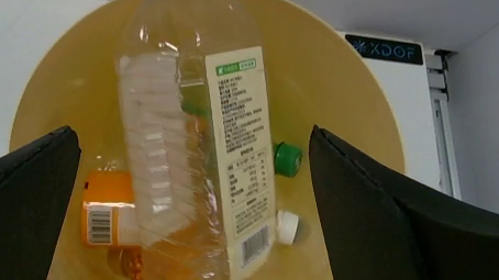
> Sweeping across the image from its left edge, which of the green cap @ (x=288, y=157) or the orange bottle @ (x=107, y=220) would the gripper draw level with first?
A) the orange bottle
B) the green cap
A
> If this photo were printed on thin paper and viewed through the back against a light, would the green cap @ (x=288, y=157) appear to the left or right of the orange bottle @ (x=107, y=220)?
A) right
B) left
B
> With a gradient filter shading the lower part of the frame, which of the orange bottle @ (x=107, y=220) or the green cap @ (x=288, y=157) receives heavier shading?
A) the orange bottle
B) the green cap
A
